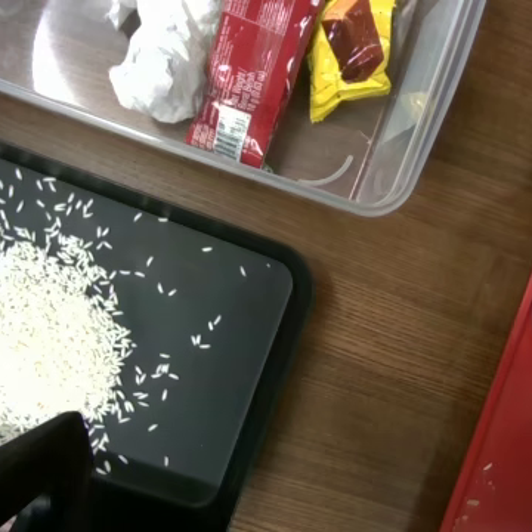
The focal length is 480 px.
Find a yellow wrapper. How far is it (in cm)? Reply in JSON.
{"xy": [333, 89], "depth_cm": 27.9}
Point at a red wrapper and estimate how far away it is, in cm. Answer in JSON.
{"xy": [268, 27], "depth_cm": 25.0}
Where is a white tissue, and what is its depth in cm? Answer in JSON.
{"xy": [158, 80], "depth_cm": 23.4}
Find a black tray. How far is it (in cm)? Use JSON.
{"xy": [145, 500], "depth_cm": 29.2}
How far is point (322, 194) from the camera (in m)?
0.204
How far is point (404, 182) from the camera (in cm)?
21.0
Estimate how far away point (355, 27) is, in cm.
25.8
